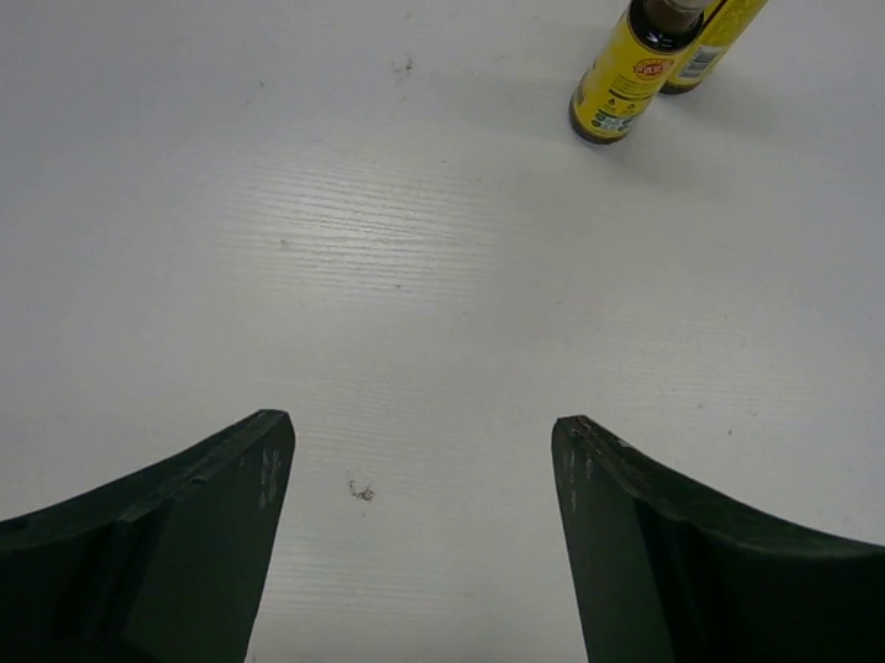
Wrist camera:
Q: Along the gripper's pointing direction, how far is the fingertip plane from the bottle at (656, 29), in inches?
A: 8.1
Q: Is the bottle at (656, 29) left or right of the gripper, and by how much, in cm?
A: 10.6 to the right
